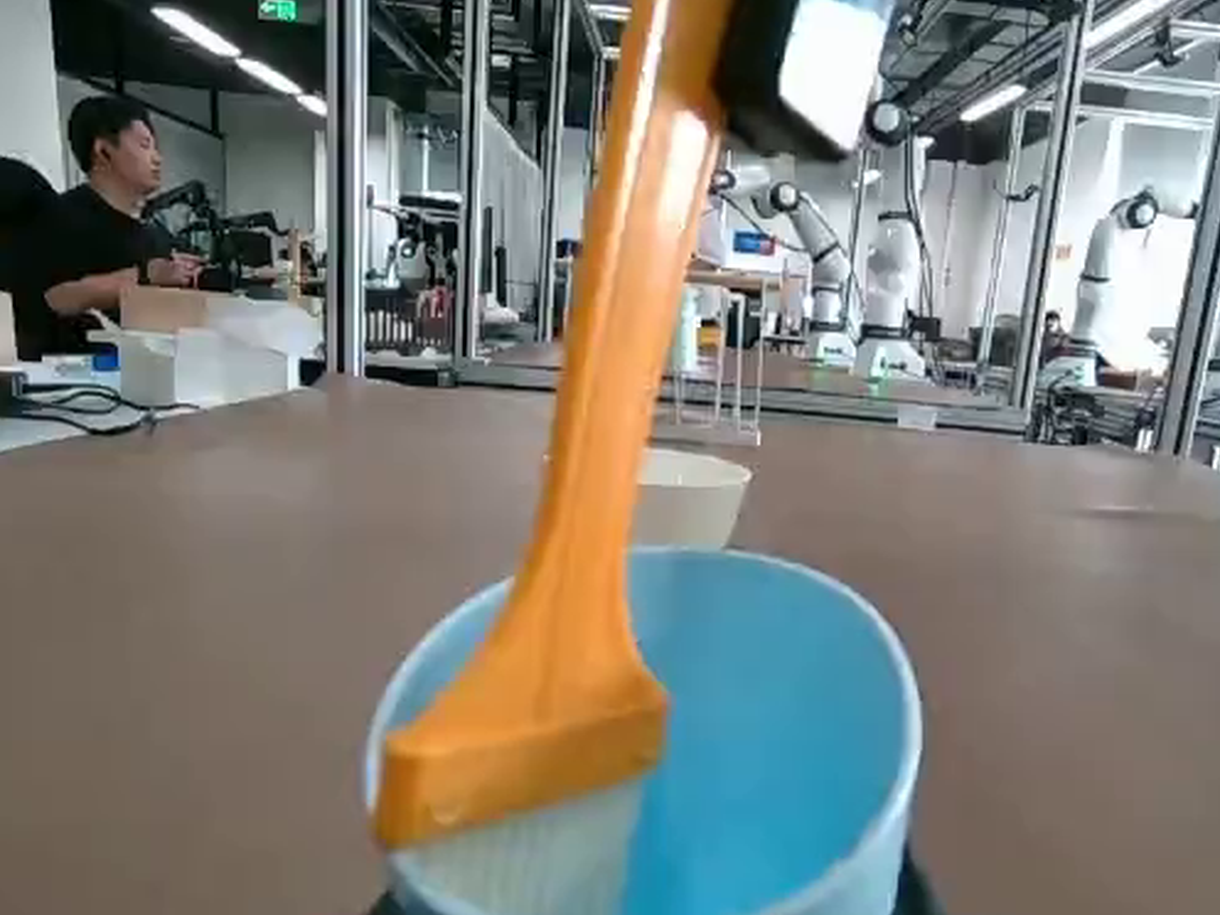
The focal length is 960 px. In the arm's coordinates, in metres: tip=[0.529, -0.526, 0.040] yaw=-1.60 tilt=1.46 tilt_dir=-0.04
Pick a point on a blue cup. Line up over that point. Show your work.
Blue cup: at (675, 867)
Where the gripper would land: (674, 866)
Offset right in the image ≈ 0.000 m
Offset up in the image ≈ 0.001 m
Image right, in the arm's axes = (cos(yaw), sin(yaw)) = (cos(-1.60), sin(-1.60)) = (-0.029, -1.000)
Image up, in the arm's axes = (-sin(yaw), cos(yaw)) = (1.000, -0.029)
Move = offset right × image right + offset up × image up = 0.000 × (-0.029, -1.000) + 0.001 × (1.000, -0.029) = (0.001, 0.000) m
New position = tip + move = (0.529, -0.526) + (0.001, 0.000) = (0.530, -0.526) m
Distance to move = √(0.001² + 0.000²) = 0.001 m
Lined up already (within 0.02 m)? 0.001 < 0.02, so yes
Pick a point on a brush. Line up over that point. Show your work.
Brush: at (579, 532)
Where the gripper would land: (674, 866)
Offset right in the image ≈ -0.011 m
Offset up in the image ≈ -0.042 m (measured parallel to the ground, though from here the point appears above the landing spot)
Image right, in the arm's axes = (cos(yaw), sin(yaw)) = (cos(-1.60), sin(-1.60)) = (-0.029, -1.000)
Image up, in the arm's axes = (-sin(yaw), cos(yaw)) = (1.000, -0.029)
Move = offset right × image right + offset up × image up = -0.011 × (-0.029, -1.000) + (-0.042) × (1.000, -0.029) = (-0.042, 0.012) m
New position = tip + move = (0.529, -0.526) + (-0.042, 0.012) = (0.487, -0.514) m
Distance to move = √((-0.042)² + 0.012²) = 0.044 m
Lined up already (within 0.02 m)? 0.044 ≥ 0.02, so no
